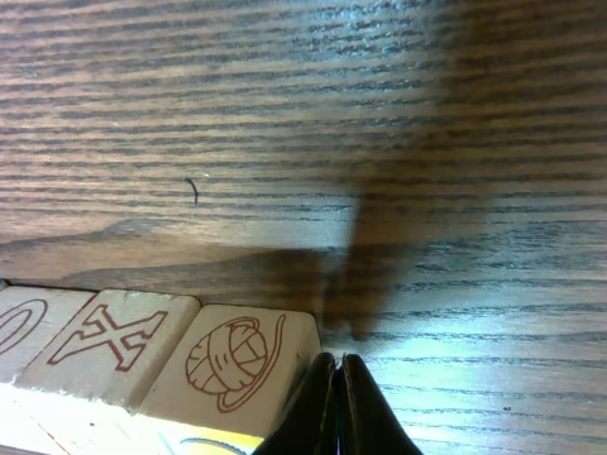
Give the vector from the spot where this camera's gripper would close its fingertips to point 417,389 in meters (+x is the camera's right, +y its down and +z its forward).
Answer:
(0.022, 0.008, 0.009)

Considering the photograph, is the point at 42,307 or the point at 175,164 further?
the point at 42,307

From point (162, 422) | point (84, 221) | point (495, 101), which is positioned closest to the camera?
point (495, 101)

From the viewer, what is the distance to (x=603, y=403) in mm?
89

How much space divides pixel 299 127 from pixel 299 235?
0.023 m

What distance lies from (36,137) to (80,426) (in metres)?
0.061

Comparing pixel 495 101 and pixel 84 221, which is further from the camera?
pixel 84 221

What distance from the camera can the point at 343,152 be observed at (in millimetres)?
70

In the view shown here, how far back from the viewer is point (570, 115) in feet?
0.184

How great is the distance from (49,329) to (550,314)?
0.371ft

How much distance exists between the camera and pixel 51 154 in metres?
0.089

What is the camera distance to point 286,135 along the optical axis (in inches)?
2.80

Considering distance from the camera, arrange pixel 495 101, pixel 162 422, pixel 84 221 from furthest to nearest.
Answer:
1. pixel 84 221
2. pixel 162 422
3. pixel 495 101

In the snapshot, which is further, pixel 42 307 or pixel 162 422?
pixel 42 307

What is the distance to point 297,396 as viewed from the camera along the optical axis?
0.072m

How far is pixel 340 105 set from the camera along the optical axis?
2.58 inches

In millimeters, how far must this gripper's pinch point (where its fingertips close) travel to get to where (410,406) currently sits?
29

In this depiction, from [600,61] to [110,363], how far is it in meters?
0.103

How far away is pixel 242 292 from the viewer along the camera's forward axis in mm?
99

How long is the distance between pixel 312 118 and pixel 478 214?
0.109 feet

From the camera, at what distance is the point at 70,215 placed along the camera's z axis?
9.9 centimetres

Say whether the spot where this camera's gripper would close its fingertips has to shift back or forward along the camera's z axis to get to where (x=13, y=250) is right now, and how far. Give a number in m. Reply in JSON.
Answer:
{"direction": "forward", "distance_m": 0.019}

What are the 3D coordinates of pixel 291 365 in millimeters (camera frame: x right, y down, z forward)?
(-2, 28, 84)

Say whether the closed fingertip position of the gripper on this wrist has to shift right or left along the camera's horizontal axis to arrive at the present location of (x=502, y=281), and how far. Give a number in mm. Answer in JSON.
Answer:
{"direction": "right", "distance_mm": 31}

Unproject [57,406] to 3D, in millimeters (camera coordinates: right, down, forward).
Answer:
(-50, 37, 88)

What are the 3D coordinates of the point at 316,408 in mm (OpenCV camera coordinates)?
(2, 30, 67)
